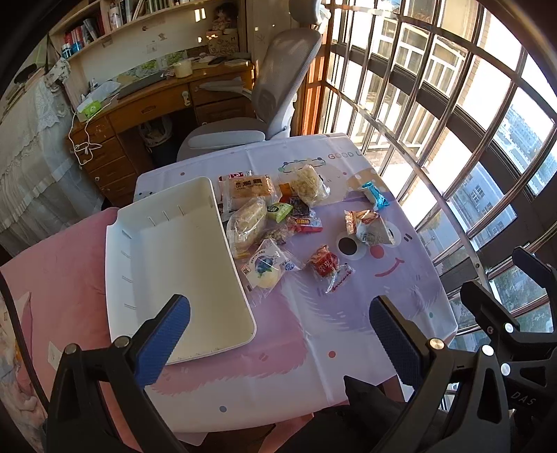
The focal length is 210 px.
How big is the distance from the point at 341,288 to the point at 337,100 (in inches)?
29.73

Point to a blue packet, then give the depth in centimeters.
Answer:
[374,195], 45.6 centimeters

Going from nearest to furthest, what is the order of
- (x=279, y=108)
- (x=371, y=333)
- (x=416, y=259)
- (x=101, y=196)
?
(x=371, y=333) → (x=416, y=259) → (x=279, y=108) → (x=101, y=196)

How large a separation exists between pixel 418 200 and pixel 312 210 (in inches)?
13.79

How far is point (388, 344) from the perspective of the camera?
0.277ft

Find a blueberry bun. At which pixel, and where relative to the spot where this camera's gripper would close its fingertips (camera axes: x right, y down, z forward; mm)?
(266, 266), offset (-17, 15, 220)

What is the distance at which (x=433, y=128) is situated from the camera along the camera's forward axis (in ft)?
1.251

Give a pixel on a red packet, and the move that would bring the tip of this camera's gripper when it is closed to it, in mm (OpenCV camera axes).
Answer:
[325, 261], offset (86, 9, 242)

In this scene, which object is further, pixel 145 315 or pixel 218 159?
pixel 218 159

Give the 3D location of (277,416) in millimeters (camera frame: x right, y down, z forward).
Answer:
(2, 301, 265)

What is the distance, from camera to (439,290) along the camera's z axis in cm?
36.6

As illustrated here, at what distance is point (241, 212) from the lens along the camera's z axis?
1.216 ft

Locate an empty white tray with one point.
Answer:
(174, 265)

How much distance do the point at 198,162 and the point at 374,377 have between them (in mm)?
649

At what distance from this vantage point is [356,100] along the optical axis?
625 millimetres

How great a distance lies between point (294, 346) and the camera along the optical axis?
328 millimetres

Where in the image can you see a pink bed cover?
(52, 278)

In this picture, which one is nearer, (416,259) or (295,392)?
(295,392)

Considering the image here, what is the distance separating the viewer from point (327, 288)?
0.378 m

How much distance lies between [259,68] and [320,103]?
34.7 centimetres

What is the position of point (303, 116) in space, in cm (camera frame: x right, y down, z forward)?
(12.7, -57.8, 91.7)

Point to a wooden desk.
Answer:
(157, 104)

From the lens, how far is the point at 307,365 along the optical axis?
312mm
